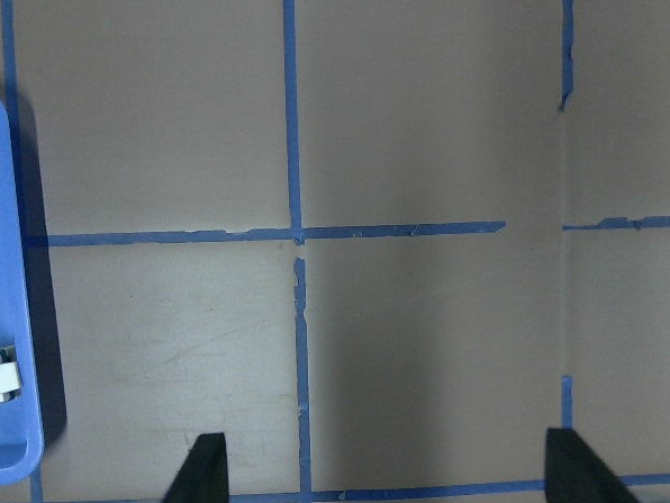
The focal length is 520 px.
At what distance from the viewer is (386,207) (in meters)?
0.463

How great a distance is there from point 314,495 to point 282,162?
30.2 cm

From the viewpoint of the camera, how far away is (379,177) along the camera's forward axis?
46.1 cm

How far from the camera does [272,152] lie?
0.458 metres

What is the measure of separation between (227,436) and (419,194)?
27.7 centimetres

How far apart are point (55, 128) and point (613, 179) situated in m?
0.493

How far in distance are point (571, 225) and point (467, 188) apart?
3.97 inches

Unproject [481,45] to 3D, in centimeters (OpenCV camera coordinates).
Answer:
(12.9, -18.1, 45.7)

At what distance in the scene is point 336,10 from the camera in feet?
1.485

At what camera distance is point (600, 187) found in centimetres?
46.6

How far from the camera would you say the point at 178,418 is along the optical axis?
46.9 centimetres

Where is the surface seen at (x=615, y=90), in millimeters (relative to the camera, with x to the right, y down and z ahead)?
(250, -143, 461)

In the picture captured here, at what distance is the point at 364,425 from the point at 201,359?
0.520 feet

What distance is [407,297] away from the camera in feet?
1.532

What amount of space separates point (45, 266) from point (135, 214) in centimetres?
9.1

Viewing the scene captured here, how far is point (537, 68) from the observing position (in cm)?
45.9

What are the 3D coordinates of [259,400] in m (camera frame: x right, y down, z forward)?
(-0.068, 0.134, 0.469)

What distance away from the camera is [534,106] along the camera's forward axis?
0.461 meters
